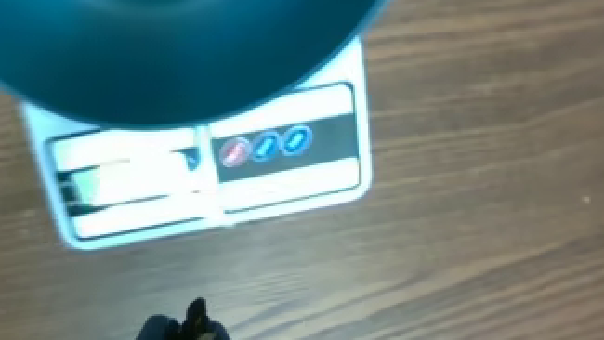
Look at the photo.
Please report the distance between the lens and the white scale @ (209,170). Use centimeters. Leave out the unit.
28.0
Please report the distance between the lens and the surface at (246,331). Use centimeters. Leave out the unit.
33.3
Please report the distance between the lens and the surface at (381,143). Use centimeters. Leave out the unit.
31.3
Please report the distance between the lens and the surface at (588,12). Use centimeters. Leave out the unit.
31.2
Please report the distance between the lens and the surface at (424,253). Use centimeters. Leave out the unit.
33.8
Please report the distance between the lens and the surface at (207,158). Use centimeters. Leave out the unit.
27.7
